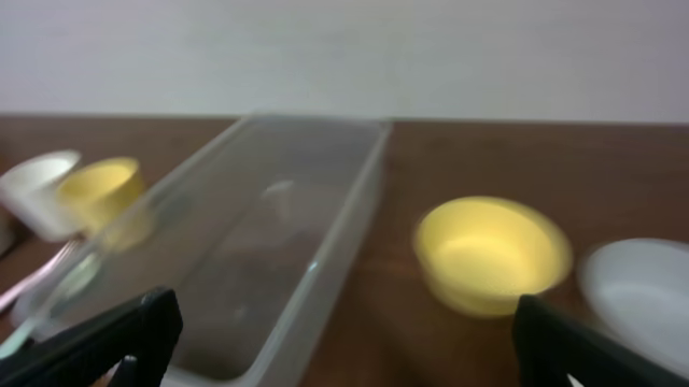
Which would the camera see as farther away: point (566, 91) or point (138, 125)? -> Point (138, 125) is further away.
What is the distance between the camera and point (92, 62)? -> Approximately 682 millimeters.
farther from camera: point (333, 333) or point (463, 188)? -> point (463, 188)
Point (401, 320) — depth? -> Depth: 303 millimeters.
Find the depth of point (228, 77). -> Close to 624 millimeters.
